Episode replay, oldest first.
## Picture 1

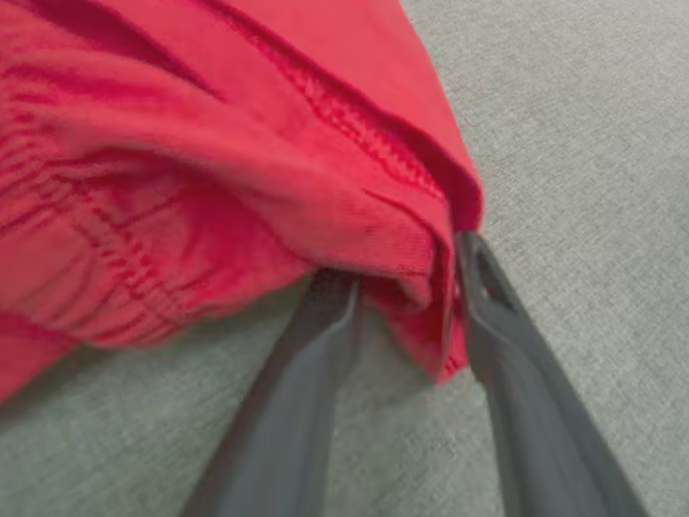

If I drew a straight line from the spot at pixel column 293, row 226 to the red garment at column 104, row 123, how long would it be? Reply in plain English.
A straight line from the spot at pixel column 293, row 226 to the red garment at column 104, row 123 would be 32 mm long.
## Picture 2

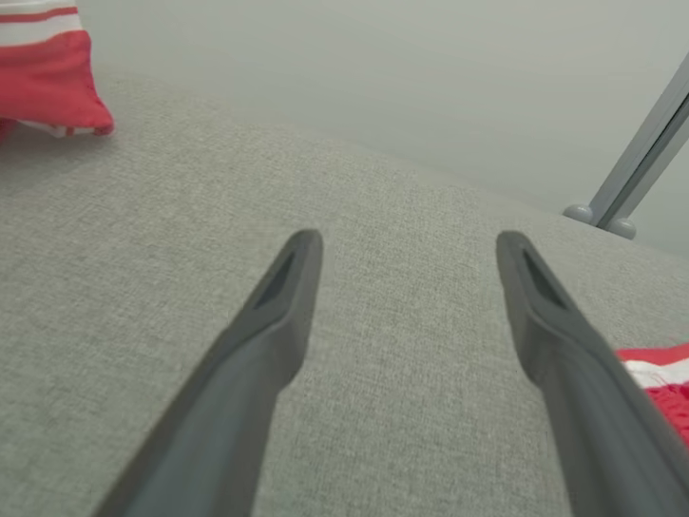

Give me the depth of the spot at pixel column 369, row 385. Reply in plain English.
Measured from the camera, the spot at pixel column 369, row 385 is 194 mm away.
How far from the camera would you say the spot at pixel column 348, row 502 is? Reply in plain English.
Along the camera's viewing axis, the spot at pixel column 348, row 502 is 161 mm out.
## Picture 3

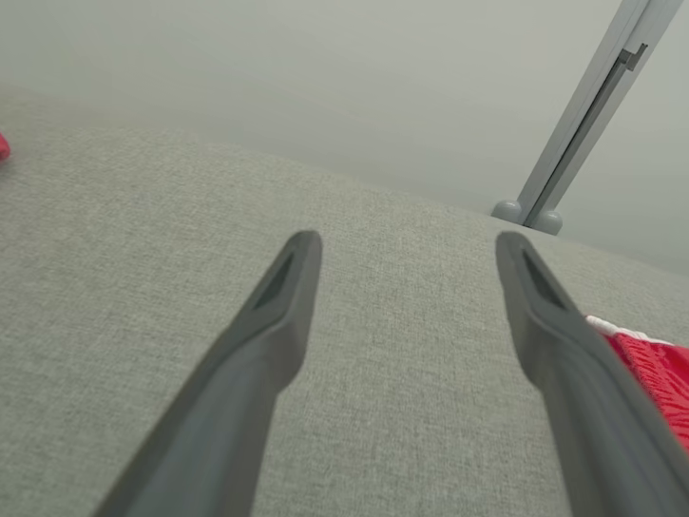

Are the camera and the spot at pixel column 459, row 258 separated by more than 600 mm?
no
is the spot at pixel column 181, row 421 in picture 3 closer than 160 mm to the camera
yes
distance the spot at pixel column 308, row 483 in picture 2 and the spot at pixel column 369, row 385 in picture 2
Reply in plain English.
Measured point to point, the spot at pixel column 308, row 483 in picture 2 and the spot at pixel column 369, row 385 in picture 2 are 43 mm apart.
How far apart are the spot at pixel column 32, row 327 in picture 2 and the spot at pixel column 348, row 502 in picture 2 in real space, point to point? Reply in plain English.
Measured in 3D, the distance from the spot at pixel column 32, row 327 in picture 2 to the spot at pixel column 348, row 502 in picture 2 is 130 mm.
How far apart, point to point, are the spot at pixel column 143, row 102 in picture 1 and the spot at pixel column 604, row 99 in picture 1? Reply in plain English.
The spot at pixel column 143, row 102 in picture 1 and the spot at pixel column 604, row 99 in picture 1 are 204 mm apart.
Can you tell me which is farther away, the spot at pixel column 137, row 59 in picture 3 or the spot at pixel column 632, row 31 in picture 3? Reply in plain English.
Of the spot at pixel column 137, row 59 in picture 3 and the spot at pixel column 632, row 31 in picture 3, the one with the larger depth is the spot at pixel column 137, row 59 in picture 3.
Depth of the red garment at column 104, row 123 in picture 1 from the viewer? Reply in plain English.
From the lens, the red garment at column 104, row 123 in picture 1 is about 73 mm away.
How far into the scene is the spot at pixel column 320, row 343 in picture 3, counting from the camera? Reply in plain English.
The camera sees the spot at pixel column 320, row 343 in picture 3 at a depth of 236 mm.
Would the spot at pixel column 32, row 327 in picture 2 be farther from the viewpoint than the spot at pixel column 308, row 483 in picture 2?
yes
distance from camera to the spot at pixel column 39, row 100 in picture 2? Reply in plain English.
The spot at pixel column 39, row 100 in picture 2 has a depth from the camera of 233 mm.
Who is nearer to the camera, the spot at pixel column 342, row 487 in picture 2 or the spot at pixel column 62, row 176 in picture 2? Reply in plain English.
Of the spot at pixel column 342, row 487 in picture 2 and the spot at pixel column 62, row 176 in picture 2, the one in front from the camera's view is the spot at pixel column 342, row 487 in picture 2.
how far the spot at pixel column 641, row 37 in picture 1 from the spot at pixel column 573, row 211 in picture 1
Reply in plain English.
In the real scene, the spot at pixel column 641, row 37 in picture 1 and the spot at pixel column 573, row 211 in picture 1 are separated by 165 mm, point to point.
